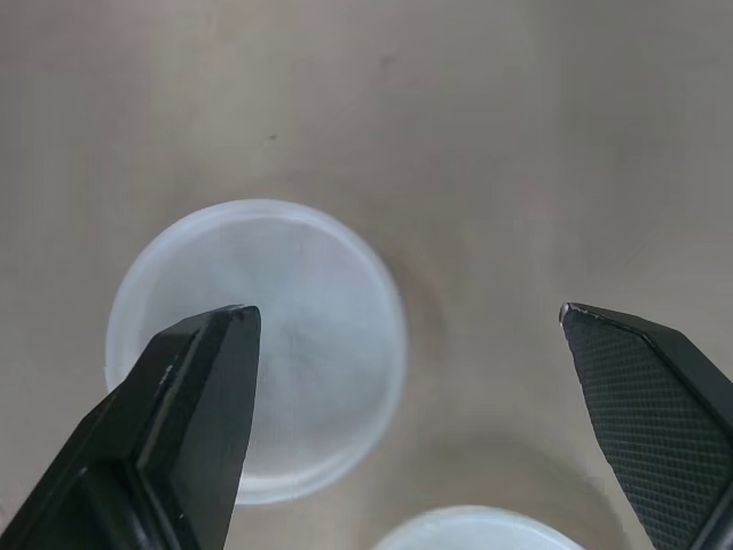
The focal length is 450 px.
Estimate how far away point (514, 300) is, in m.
0.103
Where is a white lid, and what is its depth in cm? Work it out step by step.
Pixel: (283, 258)
Edges: (154, 241), (377, 440)
Size in pixels = √((377 - 154)² + (440 - 241)²) = 299 px
True size ≈ 6.9 cm
Distance = focal length × true size / size in pixels = 450 × 6.9 / 299 = 10.4 cm
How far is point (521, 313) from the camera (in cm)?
10.2
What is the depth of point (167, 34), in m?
0.118
